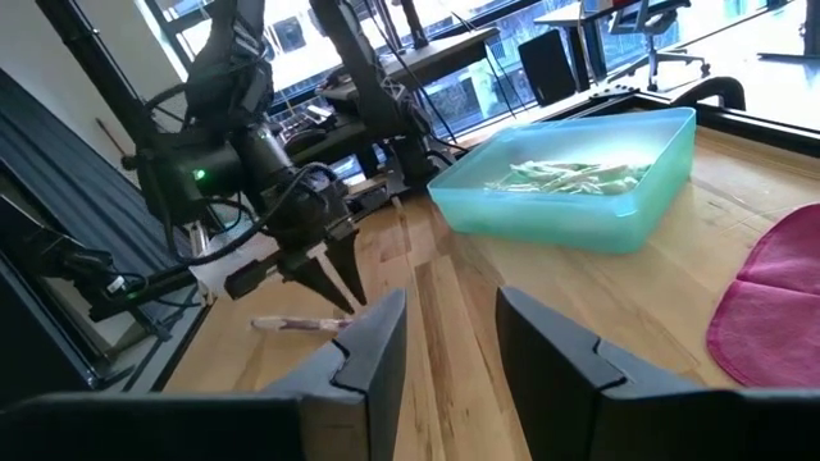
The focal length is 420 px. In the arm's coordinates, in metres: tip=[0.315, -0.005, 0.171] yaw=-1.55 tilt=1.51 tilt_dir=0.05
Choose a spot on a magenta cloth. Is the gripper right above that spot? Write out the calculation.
Magenta cloth: pixel (764, 327)
Where the gripper would land: below the picture
Offset right in the picture ≈ 0.157 m
Offset up in the picture ≈ 0.127 m
Picture right, in the arm's axes = (cos(yaw), sin(yaw)) = (cos(-1.55), sin(-1.55)) = (0.021, -1.000)
Picture up, in the arm's axes = (-sin(yaw), cos(yaw)) = (1.000, 0.021)
Move = offset right × picture right + offset up × picture up = 0.157 × (0.021, -1.000) + 0.127 × (1.000, 0.021) = (0.130, -0.154) m
New position = tip + move = (0.315, -0.005) + (0.130, -0.154) = (0.445, -0.159) m
Distance to move = √(0.130² + (-0.154)²) = 0.202 m
Lined up (within 0.02 m)? 0.202 ≥ 0.02, so no
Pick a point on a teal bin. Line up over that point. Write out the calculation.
Teal bin: pixel (598, 223)
Where the gripper would land: below the picture
Offset right in the picture ≈ 0.106 m
Offset up in the picture ≈ 0.252 m
Picture right, in the arm's axes = (cos(yaw), sin(yaw)) = (cos(-1.55), sin(-1.55)) = (0.021, -1.000)
Picture up, in the arm's axes = (-sin(yaw), cos(yaw)) = (1.000, 0.021)
Move = offset right × picture right + offset up × picture up = 0.106 × (0.021, -1.000) + 0.252 × (1.000, 0.021) = (0.254, -0.101) m
New position = tip + move = (0.315, -0.005) + (0.254, -0.101) = (0.569, -0.106) m
Distance to move = √(0.254² + (-0.101)²) = 0.273 m
Lined up before the move (within 0.02 m)? 0.273 ≥ 0.02, so no
